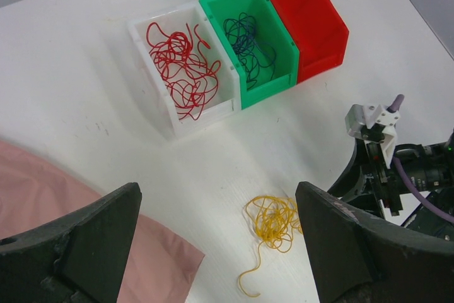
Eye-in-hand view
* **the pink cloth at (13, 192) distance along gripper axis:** 108 mm
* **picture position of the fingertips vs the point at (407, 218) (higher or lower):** higher
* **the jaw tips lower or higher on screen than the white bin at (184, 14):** lower
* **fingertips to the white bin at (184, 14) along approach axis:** 349 mm
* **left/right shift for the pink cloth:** left by 274 mm
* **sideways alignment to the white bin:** left by 53 mm
